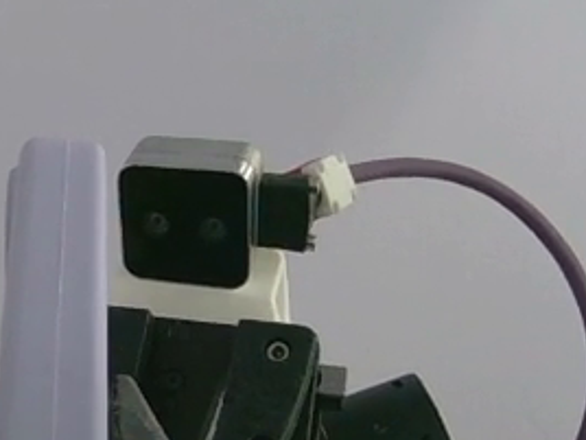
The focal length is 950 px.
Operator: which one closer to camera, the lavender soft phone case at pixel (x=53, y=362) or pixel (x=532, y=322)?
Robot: lavender soft phone case at pixel (x=53, y=362)
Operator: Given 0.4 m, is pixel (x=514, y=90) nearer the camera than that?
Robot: no
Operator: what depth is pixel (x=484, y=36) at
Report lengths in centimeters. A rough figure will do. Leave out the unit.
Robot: 81
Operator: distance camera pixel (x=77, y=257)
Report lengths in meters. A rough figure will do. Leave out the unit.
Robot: 0.11
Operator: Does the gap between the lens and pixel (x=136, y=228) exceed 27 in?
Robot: no
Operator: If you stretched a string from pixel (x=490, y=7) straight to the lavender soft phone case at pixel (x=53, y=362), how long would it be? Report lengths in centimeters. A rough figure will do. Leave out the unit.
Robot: 75
